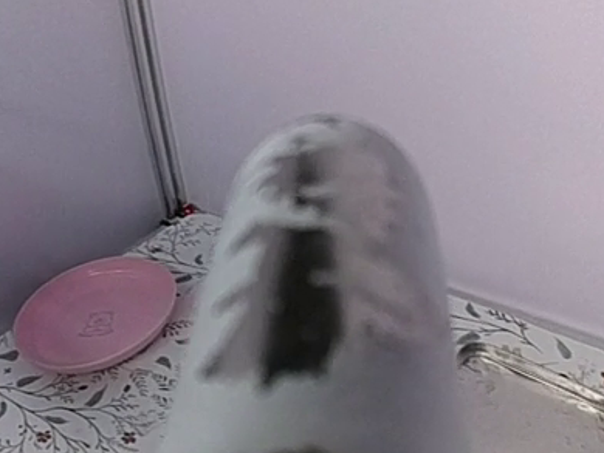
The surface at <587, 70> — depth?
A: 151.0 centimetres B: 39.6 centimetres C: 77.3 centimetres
B: 39.6 centimetres
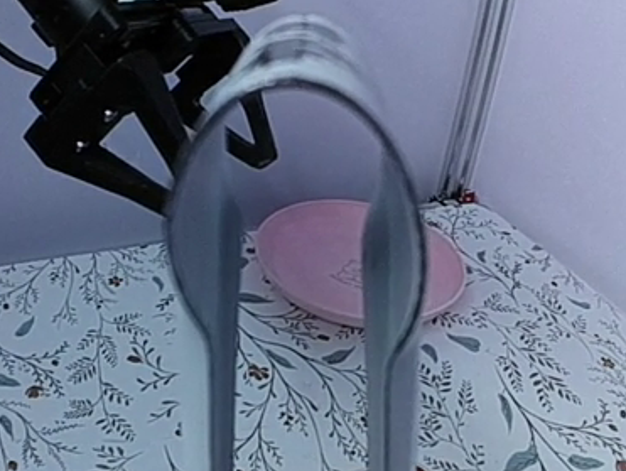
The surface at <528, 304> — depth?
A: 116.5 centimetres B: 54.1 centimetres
B: 54.1 centimetres
